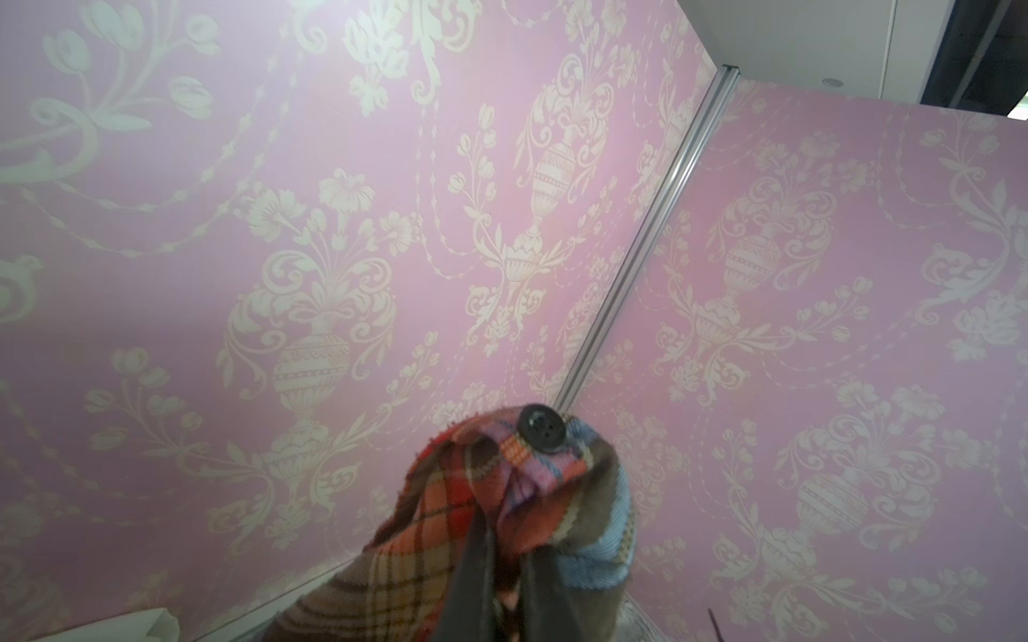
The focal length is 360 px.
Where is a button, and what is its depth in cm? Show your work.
Pixel: (541, 427)
Endpoints: (519, 415), (565, 441)
Span in pixels = sqrt((565 - 519)^2 + (441 - 415)^2) = 53 px
Actual span: about 1.2 cm
Depth = focal length * actual span / span in pixels = 360 * 1.2 / 53 = 8.2 cm
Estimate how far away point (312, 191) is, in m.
0.33
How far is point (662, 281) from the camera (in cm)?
76.0
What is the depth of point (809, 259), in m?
0.60
